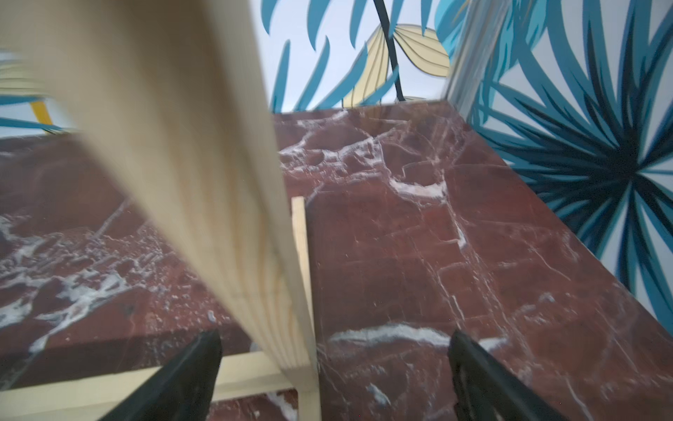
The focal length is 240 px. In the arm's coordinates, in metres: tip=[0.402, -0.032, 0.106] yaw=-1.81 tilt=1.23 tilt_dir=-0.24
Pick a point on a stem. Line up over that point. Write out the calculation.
Stem: at (386, 25)
Where the gripper would land: (331, 385)
Gap right in the picture ≈ 0.082 m
Gap up in the picture ≈ 0.409 m
Picture right, in the arm's axes = (cos(yaw), sin(yaw)) = (cos(-1.81), sin(-1.81)) = (-0.237, -0.972)
Picture up, in the arm's axes = (-sin(yaw), cos(yaw)) = (0.972, -0.237)
Move = gap right × picture right + gap up × picture up = 0.082 × (-0.237, -0.972) + 0.409 × (0.972, -0.237) = (0.378, -0.177) m
New position = tip + move = (0.402, -0.032) + (0.378, -0.177) = (0.780, -0.209) m
Distance to move = √(0.378² + (-0.177)²) = 0.417 m
Lined up before moving (within 0.02 m)? 0.417 ≥ 0.02, so no
